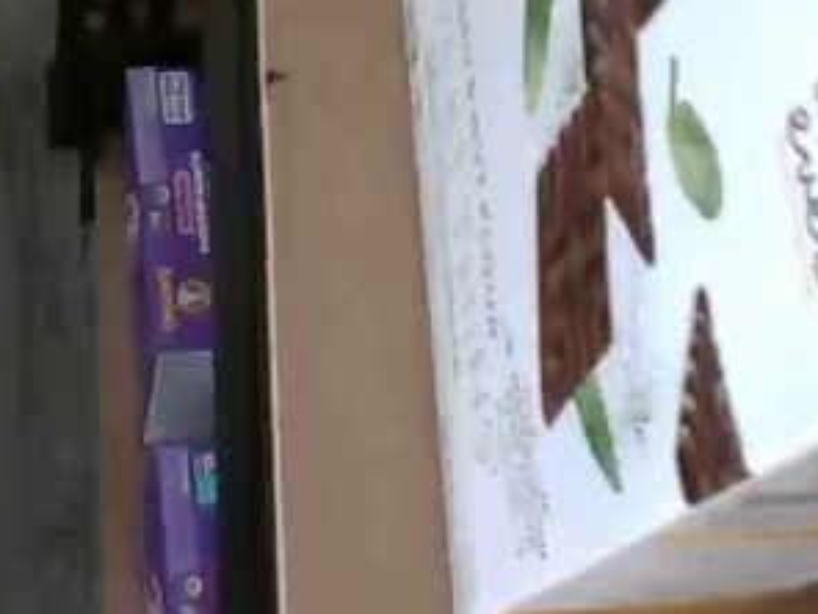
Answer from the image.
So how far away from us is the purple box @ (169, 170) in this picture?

77.1 cm from the camera.

